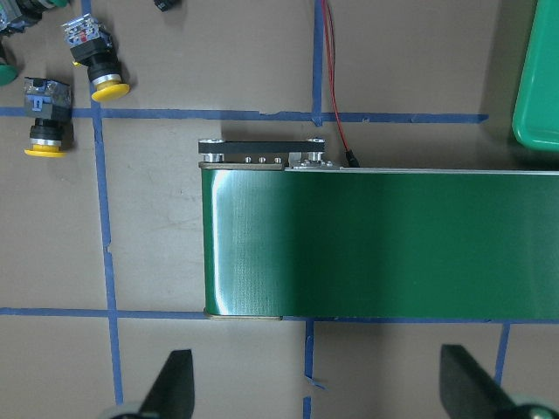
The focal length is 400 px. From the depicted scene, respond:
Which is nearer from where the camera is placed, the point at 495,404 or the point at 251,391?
the point at 495,404

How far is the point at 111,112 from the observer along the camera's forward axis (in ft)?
1.445

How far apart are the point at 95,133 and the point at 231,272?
21.8 centimetres

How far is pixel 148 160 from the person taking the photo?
45.1 centimetres

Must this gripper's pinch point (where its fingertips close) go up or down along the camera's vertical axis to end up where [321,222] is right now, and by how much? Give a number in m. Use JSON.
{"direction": "up", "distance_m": 0.047}

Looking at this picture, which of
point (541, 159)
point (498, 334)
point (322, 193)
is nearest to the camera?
point (322, 193)

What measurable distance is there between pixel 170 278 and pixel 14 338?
21.6 centimetres

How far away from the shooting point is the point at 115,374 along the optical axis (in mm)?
512

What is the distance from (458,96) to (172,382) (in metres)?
0.419

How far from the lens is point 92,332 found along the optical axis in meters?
0.499

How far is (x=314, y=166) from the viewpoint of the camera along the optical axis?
392mm

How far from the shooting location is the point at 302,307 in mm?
409

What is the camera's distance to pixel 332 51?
0.423m

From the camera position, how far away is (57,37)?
0.425 metres

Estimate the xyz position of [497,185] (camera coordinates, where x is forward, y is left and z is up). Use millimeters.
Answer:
(383, -204, 24)

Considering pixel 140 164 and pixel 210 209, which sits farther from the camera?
pixel 140 164

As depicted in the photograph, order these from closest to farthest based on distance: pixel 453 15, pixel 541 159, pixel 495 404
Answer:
1. pixel 495 404
2. pixel 453 15
3. pixel 541 159

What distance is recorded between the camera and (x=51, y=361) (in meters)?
0.509

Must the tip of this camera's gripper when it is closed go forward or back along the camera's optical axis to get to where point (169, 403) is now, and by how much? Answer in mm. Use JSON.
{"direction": "back", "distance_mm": 44}

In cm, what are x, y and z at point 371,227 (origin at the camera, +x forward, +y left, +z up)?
(39.2, -8.7, -1.6)

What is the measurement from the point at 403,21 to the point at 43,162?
41.9 centimetres

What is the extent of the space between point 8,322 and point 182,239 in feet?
0.809

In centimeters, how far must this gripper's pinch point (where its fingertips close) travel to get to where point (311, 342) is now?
35.6

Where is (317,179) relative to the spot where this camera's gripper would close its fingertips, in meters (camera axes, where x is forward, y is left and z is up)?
(0.222, -0.021, 0.087)

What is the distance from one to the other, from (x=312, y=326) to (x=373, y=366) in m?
0.094

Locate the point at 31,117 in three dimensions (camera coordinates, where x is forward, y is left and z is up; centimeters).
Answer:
(40.6, 25.1, 9.4)

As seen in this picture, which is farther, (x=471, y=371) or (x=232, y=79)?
(x=232, y=79)
